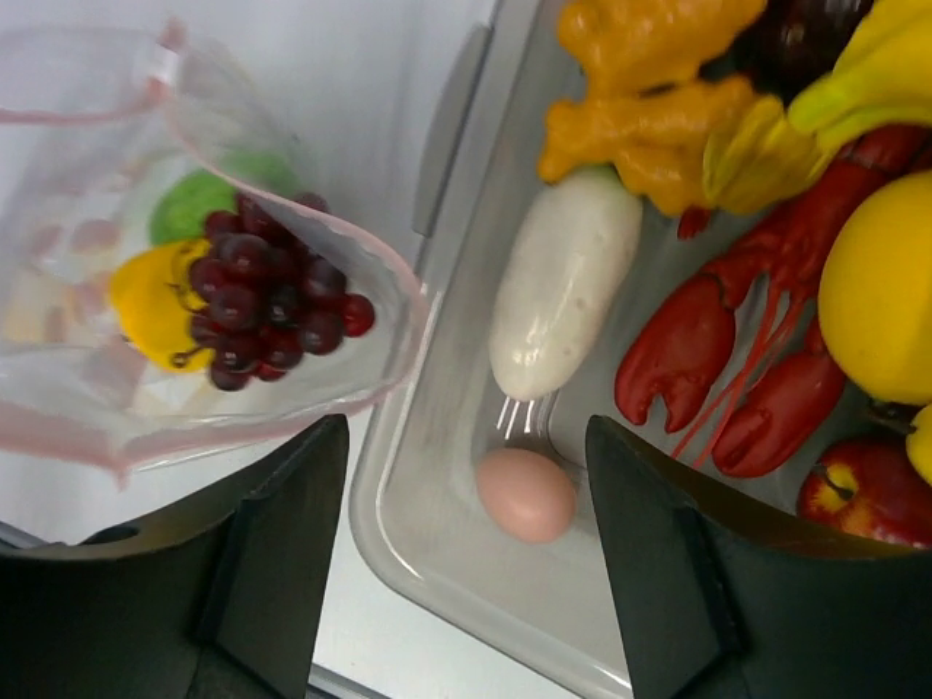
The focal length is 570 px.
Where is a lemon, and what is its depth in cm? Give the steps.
Location: (875, 290)
Edges: (875, 194), (875, 396)
Span in the image = 396 - 194 = 202 px
True span ≈ 7.6 cm
Distance = focal length · true span / span in the image = 570 · 7.6 / 202 = 21.4 cm
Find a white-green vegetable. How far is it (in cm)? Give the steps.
Location: (577, 239)
Edges: (511, 397), (608, 169)
Span in the image = √((608 - 511)² + (397 - 169)²) = 248 px
True span ≈ 12.2 cm
Distance = focal length · true span / span in the image = 570 · 12.2 / 248 = 28.0 cm
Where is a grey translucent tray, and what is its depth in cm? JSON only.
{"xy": [535, 600], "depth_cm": 27.7}
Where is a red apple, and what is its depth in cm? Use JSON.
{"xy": [865, 491], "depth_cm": 22.7}
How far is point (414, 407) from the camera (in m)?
0.271
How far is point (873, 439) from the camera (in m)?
0.240
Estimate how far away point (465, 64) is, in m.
0.240
